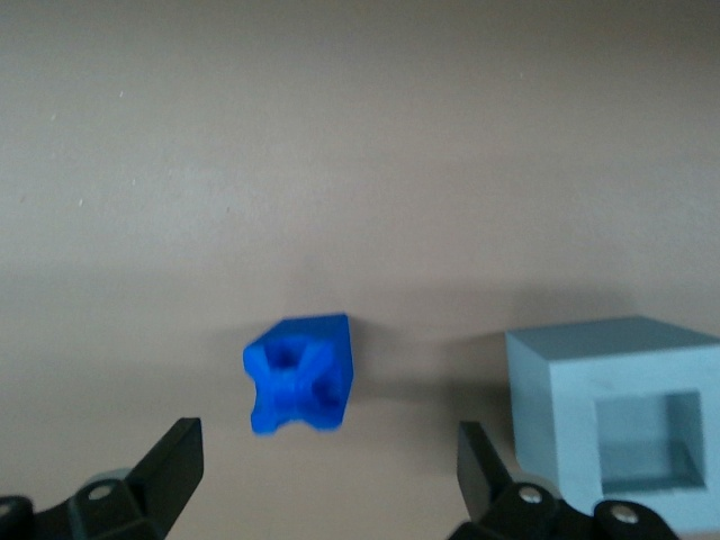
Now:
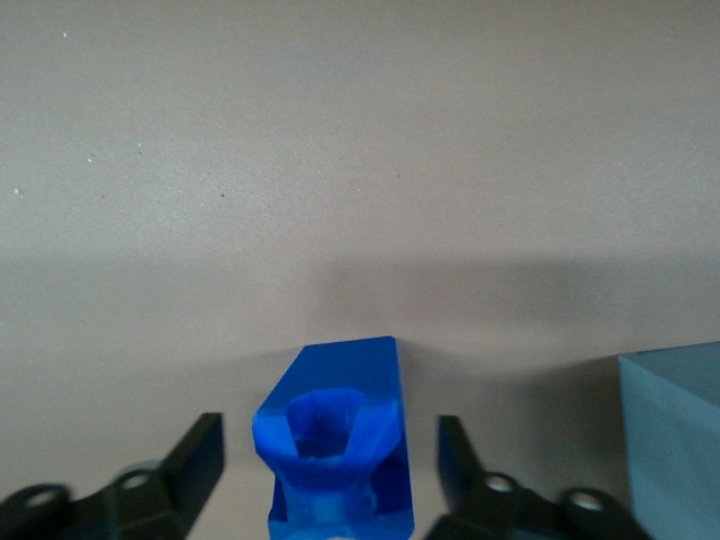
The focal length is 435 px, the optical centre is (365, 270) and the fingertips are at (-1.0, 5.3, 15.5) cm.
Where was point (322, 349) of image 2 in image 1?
[294, 320]
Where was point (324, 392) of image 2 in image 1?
[289, 337]
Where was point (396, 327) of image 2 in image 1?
[350, 308]
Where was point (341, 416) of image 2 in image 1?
[299, 352]
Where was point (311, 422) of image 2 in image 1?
[280, 355]
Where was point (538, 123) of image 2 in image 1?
[450, 166]
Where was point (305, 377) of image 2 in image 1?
[278, 330]
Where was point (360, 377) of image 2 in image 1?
[315, 332]
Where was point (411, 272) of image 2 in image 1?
[363, 268]
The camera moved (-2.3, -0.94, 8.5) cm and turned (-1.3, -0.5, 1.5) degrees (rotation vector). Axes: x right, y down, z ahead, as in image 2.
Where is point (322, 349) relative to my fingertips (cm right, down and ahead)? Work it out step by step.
Same point in image 1: (294, 320)
Lens distortion: small
Corrected for the turn = (294, 320) rotated by (1.3, 0.5, -1.5) degrees = (299, 312)
Shift in y = 312 − 349 = -37 px
Pixels from centre = 312 − 270 = 42 px
Depth = (focal length × move down − pixels from centre × move ahead) ÷ shift = (435 × (-0.94) − 42 × 8.5) ÷ (-37) = (-408.9 − 357) ÷ (-37) = -765.9 ÷ (-37) = 20.7 cm
Right of the camera = (x − centre x) × depth ÷ focal length = (322 − 365) × 20.7 ÷ 435 = -2.0 cm
Down from the camera = (y − centre y) × depth ÷ focal length = (349 − 270) × 20.7 ÷ 435 = 3.8 cm
From the fingertips = (right, down, depth) − fingertips = (-2.0, 3.8, 20.7) − (-1.0, 5.3, 15.5) = (-1.0, -1.5, 5.2) cm
Between the fingers? no
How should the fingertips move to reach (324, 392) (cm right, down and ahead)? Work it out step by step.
Same point in image 1: (289, 337)
Lens distortion: small
Corrected for the turn = (289, 337) rotated by (1.3, 0.5, -1.5) degrees = (295, 329)
Shift in y = 329 − 392 = -63 px
Pixels from centre = 329 − 270 = 59 px
Depth = (focal length × move down − pixels from centre × move ahead) ÷ shift = (435 × (-0.94) − 59 × 8.5) ÷ (-63) = (-408.9 − 501.5) ÷ (-63) = -910.4 ÷ (-63) = 14.5 cm
Right of the camera = (x − centre x) × depth ÷ focal length = (324 − 365) × 14.5 ÷ 435 = -1.4 cm
Down from the camera = (y − centre y) × depth ÷ focal length = (392 − 270) × 14.5 ÷ 435 = 4.1 cm
From the fingertips = (right, down, depth) − fingertips = (-1.4, 4.1, 14.5) − (-1.0, 5.3, 15.5) = (-0.4, -1.2, -1.0) cm
Between the fingers? maybe
